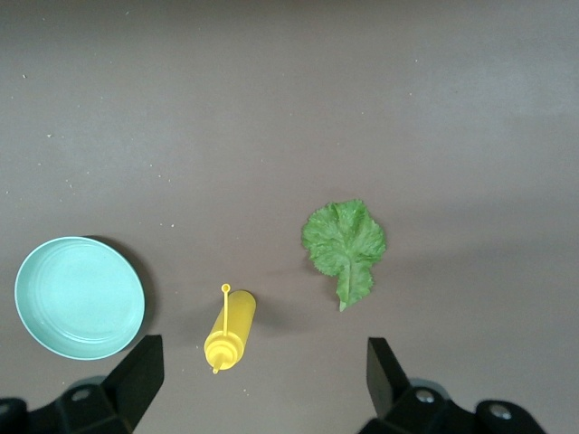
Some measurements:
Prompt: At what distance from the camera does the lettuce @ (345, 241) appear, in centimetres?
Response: 51.6 centimetres.

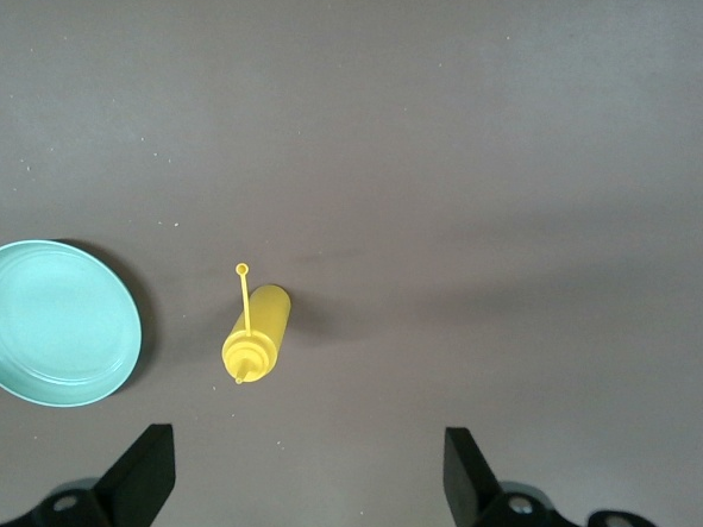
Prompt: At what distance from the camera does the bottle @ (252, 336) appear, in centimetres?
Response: 39.0 centimetres.

